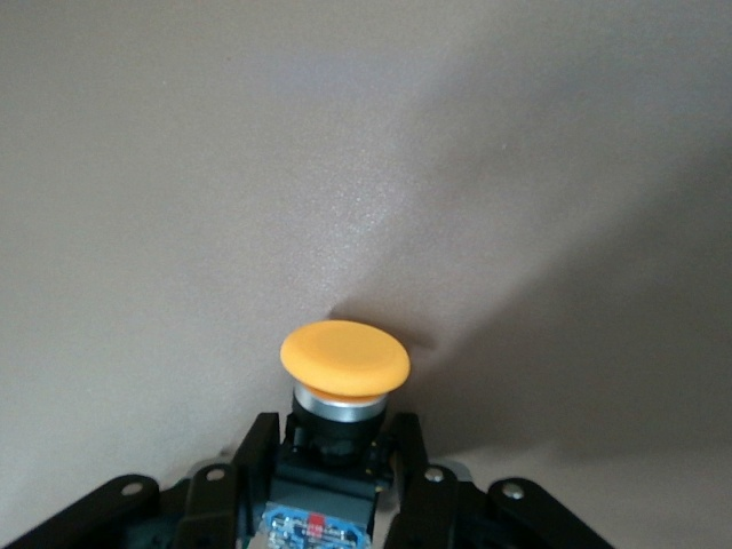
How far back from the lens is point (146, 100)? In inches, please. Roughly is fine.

About 6 in

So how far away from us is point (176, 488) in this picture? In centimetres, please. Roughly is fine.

About 12 cm

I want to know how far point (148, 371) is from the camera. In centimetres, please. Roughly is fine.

About 19 cm

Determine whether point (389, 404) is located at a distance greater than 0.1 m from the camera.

Yep

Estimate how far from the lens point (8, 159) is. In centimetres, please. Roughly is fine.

About 18 cm

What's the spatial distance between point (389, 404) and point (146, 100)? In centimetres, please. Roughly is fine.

About 14 cm

